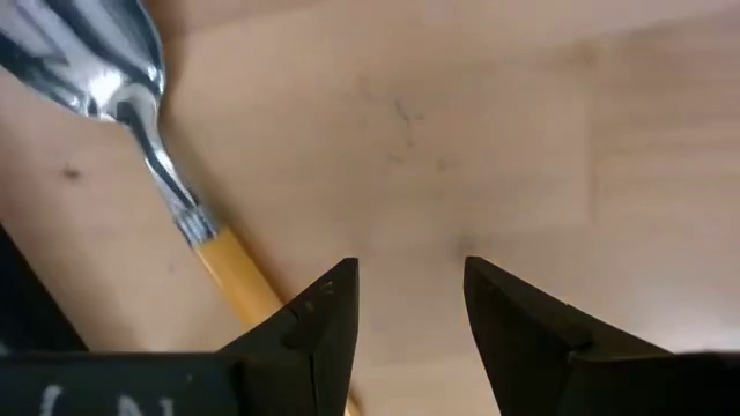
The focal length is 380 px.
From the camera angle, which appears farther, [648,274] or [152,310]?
[152,310]

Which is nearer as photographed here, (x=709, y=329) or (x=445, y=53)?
(x=445, y=53)

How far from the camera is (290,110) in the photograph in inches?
3.71

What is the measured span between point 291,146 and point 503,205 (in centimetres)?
5.8

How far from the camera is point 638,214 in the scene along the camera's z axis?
9.7 centimetres

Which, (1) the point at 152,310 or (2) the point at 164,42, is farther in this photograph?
(1) the point at 152,310

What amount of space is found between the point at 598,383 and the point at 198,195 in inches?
4.07

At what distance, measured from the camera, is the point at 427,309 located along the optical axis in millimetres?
117

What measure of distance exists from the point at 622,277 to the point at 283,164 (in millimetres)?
100

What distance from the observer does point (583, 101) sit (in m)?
0.086

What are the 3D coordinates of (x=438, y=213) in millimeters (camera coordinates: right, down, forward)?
(18, 1, 102)

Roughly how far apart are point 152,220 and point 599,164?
0.412 ft

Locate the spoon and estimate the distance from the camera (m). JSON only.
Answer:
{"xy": [140, 113], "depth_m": 0.098}

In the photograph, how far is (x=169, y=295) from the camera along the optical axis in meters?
0.125

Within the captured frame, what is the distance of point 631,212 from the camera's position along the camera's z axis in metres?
0.097

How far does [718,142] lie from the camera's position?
87mm

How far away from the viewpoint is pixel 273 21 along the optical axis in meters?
0.086

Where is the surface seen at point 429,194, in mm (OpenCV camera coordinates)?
(15, -4, 100)
